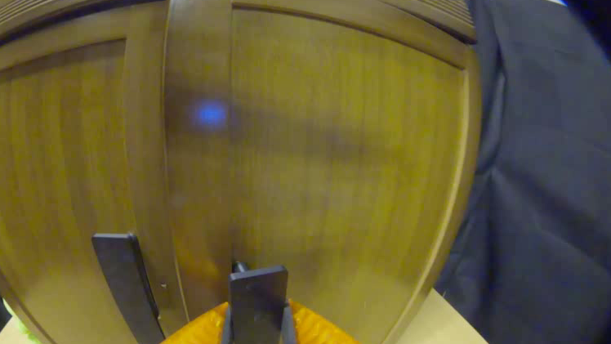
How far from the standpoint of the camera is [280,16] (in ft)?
0.390

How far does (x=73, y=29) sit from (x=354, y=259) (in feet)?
0.789

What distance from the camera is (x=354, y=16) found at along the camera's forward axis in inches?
5.22

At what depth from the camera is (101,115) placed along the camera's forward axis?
10.3 cm

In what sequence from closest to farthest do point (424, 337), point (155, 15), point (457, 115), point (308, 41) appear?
point (155, 15), point (308, 41), point (457, 115), point (424, 337)

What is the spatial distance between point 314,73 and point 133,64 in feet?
0.307

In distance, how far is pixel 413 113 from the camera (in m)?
0.168

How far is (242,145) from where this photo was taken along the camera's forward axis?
5.07 inches

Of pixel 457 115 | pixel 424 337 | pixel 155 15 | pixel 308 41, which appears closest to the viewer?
pixel 155 15

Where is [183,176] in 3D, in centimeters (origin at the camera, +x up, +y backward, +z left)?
(-0.2, -11.2, 5.6)

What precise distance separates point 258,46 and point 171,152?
7.5cm

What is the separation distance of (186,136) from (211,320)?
4.08 inches

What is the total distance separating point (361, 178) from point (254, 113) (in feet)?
0.259

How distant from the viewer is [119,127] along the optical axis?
107 mm

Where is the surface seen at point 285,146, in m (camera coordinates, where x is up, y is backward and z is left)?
(0.015, -0.138, 0.010)

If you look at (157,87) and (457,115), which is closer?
(157,87)

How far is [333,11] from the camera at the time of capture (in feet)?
0.416

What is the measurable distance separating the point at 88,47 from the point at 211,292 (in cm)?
17.2

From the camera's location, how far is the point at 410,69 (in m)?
0.160

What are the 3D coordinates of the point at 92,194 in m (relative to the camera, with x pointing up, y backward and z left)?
(-0.011, -0.107, 0.114)

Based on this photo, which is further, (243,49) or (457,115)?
(457,115)

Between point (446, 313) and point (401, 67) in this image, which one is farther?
point (446, 313)

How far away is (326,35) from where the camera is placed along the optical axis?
0.132 meters
